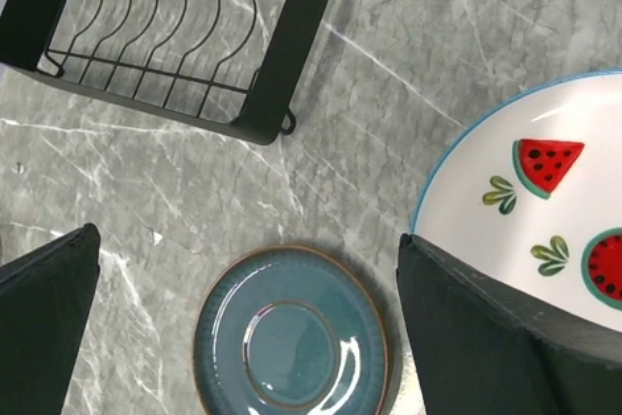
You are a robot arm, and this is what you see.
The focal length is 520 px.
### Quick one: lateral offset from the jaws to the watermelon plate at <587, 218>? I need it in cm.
Estimate: 17.5 cm to the right.

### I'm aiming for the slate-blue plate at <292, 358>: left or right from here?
For the slate-blue plate at <292, 358>, it's right.

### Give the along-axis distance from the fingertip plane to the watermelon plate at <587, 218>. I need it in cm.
8.0 cm ahead.

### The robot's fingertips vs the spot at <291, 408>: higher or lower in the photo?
In the photo, the robot's fingertips appear higher than the spot at <291, 408>.

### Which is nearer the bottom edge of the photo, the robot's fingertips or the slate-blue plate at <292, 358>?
The slate-blue plate at <292, 358> is closer to the bottom edge than the robot's fingertips.

